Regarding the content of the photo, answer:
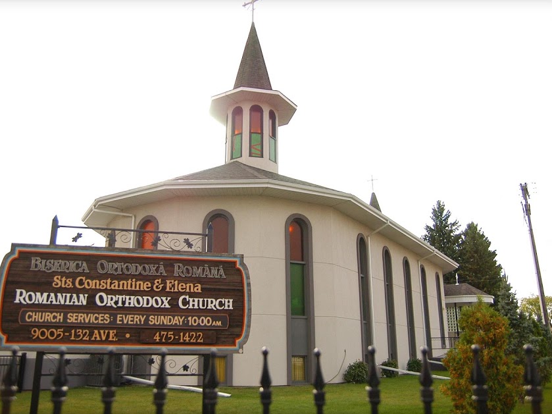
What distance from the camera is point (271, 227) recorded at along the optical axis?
1512cm

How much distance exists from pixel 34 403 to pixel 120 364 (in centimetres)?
619

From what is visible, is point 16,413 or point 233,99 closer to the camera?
point 16,413

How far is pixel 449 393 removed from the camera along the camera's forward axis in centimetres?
822

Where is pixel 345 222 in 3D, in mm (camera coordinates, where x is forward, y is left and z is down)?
(17397, -2587, 585)

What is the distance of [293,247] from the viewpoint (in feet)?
51.4

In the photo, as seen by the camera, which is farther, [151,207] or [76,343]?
[151,207]

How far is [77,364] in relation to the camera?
1418 centimetres

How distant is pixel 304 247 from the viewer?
51.7 ft

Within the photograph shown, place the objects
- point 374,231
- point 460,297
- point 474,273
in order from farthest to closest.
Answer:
1. point 474,273
2. point 460,297
3. point 374,231

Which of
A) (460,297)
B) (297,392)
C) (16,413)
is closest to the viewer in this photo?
(16,413)

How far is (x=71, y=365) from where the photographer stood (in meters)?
13.6

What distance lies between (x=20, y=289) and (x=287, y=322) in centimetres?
907

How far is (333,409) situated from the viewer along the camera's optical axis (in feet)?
30.4

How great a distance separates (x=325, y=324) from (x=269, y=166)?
751 cm

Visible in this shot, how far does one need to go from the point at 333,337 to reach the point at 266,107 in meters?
10.2

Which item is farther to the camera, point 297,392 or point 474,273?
point 474,273

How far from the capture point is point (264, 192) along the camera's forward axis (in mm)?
14929

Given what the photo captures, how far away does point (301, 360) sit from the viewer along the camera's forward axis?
14.8 m

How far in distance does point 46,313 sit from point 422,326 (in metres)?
21.7

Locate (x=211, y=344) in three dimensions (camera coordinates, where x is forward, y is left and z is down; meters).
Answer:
(7.47, 1.04, 2.21)

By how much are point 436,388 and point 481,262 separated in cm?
3810

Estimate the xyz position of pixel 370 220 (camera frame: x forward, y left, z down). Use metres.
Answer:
(18.29, -3.69, 0.51)
